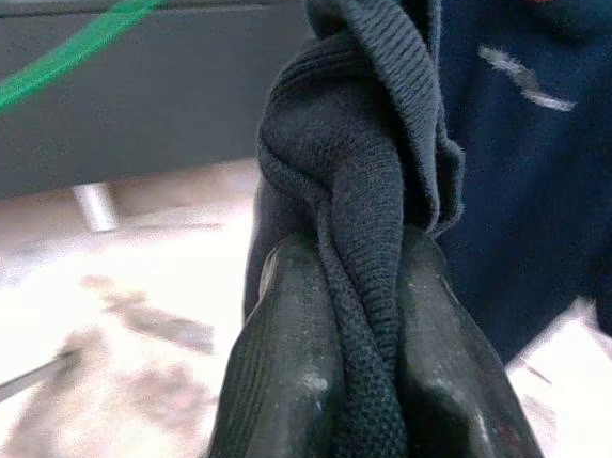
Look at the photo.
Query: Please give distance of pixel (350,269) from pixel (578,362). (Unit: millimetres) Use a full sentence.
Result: The vector from pixel (350,269) to pixel (578,362) has a length of 1047 millimeters.
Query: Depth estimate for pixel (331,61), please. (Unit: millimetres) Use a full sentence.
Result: The distance between the lens and pixel (331,61) is 80 millimeters.
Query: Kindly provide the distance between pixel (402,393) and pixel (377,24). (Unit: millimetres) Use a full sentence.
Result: The distance from pixel (402,393) to pixel (377,24) is 55 millimeters.
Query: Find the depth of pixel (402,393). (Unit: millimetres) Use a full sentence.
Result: Along the camera's viewing axis, pixel (402,393) is 57 millimeters out.
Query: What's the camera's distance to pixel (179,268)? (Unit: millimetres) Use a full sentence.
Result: In camera coordinates, pixel (179,268) has a depth of 951 millimeters.
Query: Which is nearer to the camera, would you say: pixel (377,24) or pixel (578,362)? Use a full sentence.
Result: Checking pixel (377,24) against pixel (578,362), the one with less depth is pixel (377,24).
